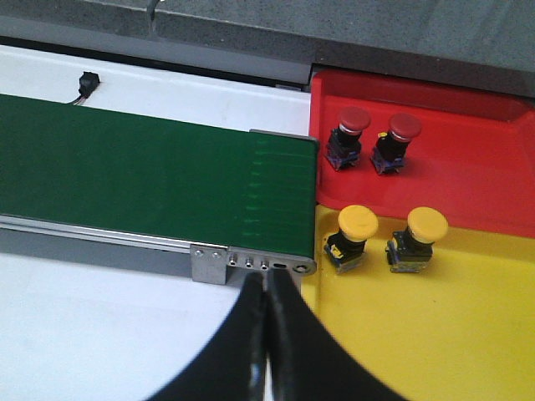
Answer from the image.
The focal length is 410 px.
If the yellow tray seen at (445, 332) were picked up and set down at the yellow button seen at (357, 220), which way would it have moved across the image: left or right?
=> Left
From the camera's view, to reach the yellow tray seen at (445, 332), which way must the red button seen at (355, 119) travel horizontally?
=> Right
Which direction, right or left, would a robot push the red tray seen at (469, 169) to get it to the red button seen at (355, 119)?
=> Left
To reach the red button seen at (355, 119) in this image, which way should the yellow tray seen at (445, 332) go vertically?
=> Up
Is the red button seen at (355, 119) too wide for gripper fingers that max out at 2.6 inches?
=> No
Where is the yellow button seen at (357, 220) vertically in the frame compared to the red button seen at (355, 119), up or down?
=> Down
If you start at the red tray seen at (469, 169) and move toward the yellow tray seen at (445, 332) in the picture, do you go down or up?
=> Down
